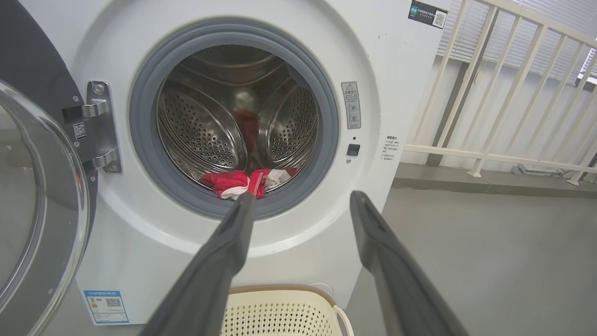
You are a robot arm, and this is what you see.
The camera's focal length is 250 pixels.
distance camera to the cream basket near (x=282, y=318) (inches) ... 22
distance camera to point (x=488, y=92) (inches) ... 53
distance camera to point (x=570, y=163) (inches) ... 62
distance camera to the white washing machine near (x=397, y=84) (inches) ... 15
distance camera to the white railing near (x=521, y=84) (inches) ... 52
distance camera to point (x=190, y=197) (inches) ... 17
